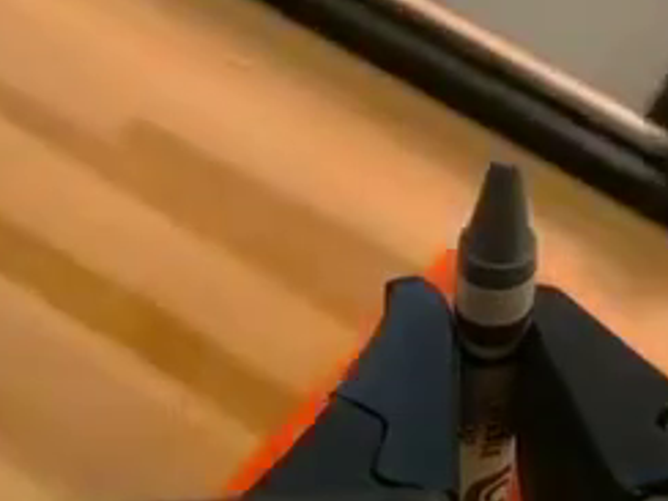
- the grey wax crayon at pixel (488, 297) z distance from camera (metres): 0.091
- the point at (327, 231) z distance from camera (metres): 0.310
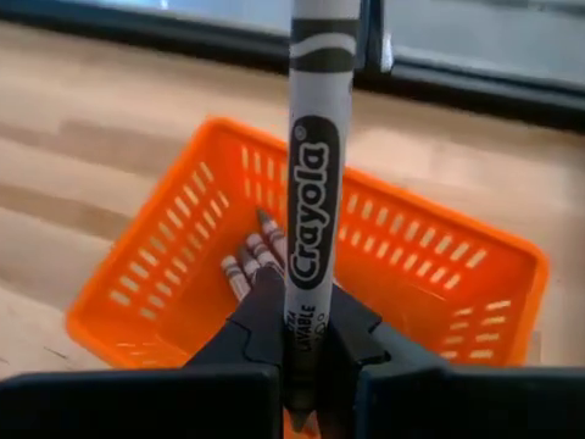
- the small orange slotted plastic tray at pixel (170, 293) z distance from camera (metres): 0.198
- the point at (572, 118) z distance from camera (metres): 0.239
